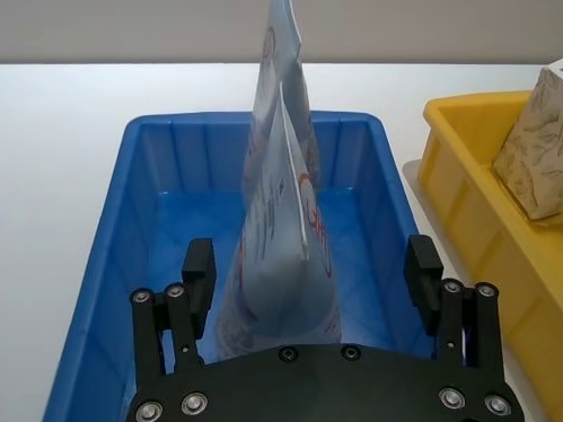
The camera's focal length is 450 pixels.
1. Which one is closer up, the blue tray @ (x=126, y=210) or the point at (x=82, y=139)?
The blue tray @ (x=126, y=210) is in front.
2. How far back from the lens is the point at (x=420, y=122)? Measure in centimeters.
Around 46.2 centimeters.
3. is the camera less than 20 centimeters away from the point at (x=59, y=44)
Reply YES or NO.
NO.
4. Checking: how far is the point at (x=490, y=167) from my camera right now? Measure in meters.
It's roughly 0.416 meters from the lens.
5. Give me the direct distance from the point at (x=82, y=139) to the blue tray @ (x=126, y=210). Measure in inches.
Around 5.9 inches, point to point.
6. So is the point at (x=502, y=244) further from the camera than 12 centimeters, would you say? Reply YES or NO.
YES.
